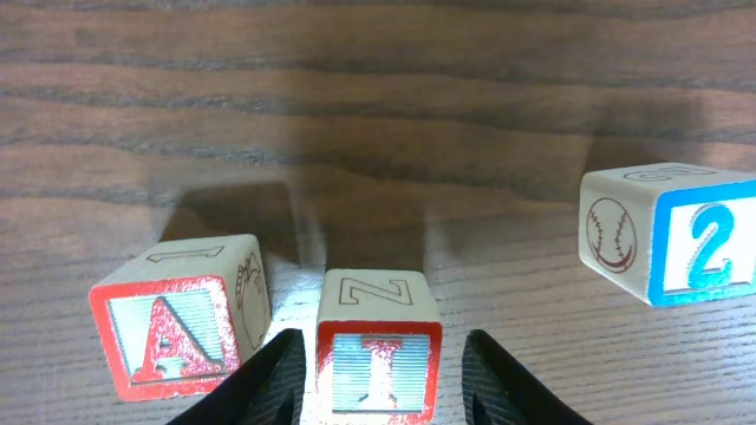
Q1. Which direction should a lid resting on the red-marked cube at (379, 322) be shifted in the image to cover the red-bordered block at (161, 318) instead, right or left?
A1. left

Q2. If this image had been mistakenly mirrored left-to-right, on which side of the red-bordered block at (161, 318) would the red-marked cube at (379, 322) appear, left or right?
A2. left

